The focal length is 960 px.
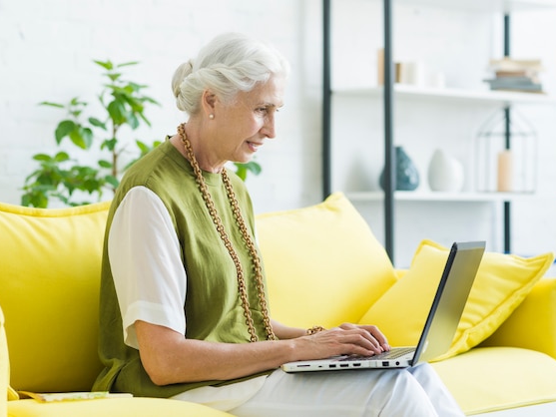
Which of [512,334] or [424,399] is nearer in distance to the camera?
[424,399]

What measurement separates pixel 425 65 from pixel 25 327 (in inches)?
96.5

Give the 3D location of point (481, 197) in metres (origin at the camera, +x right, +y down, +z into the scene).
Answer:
(0.82, -0.05, 3.85)

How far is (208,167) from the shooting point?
207 centimetres

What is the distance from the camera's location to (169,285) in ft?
5.89

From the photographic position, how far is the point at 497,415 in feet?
7.41

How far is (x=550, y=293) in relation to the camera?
2.56 metres

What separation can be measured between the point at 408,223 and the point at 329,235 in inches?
52.1

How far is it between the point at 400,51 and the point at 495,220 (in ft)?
2.95

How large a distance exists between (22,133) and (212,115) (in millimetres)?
1202

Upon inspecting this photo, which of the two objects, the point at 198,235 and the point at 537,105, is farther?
the point at 537,105

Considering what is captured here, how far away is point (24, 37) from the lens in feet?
9.88

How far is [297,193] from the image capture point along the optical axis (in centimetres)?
369

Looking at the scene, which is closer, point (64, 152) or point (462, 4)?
point (64, 152)

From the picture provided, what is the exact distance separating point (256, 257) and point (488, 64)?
2185mm

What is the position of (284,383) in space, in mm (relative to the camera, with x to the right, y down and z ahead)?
(13, 333, 1813)

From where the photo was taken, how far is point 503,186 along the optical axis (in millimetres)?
3997

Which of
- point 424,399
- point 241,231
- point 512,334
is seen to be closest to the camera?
point 424,399

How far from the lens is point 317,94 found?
147 inches

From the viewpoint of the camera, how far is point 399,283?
105 inches

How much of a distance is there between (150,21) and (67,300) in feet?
4.86

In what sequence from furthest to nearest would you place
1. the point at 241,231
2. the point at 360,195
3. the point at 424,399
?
the point at 360,195
the point at 241,231
the point at 424,399

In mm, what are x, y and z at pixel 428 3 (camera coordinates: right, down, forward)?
(618, -842, 3911)
